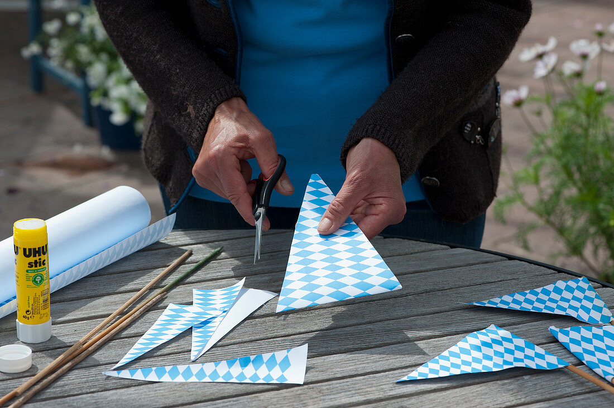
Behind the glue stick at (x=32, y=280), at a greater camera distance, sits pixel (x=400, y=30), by 18 cm.
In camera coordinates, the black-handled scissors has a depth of 100 cm.
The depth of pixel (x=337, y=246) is 95 cm.
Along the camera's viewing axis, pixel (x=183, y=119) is 106 cm out.
